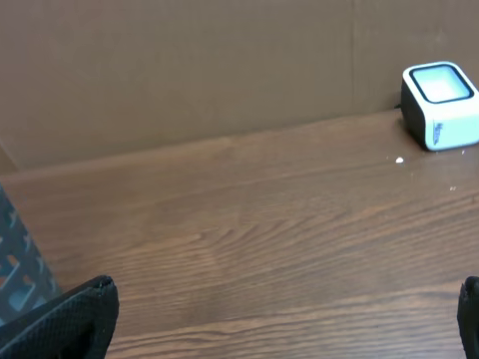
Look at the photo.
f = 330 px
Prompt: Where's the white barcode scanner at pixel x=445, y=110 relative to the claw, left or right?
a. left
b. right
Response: b.

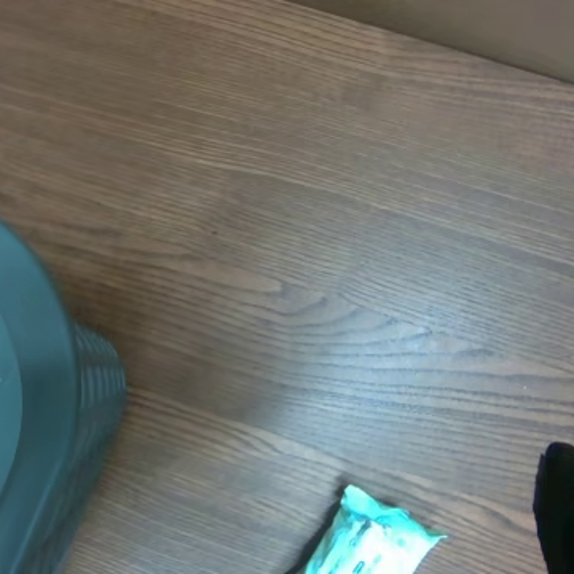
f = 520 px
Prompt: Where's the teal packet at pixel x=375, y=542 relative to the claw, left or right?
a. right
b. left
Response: a.

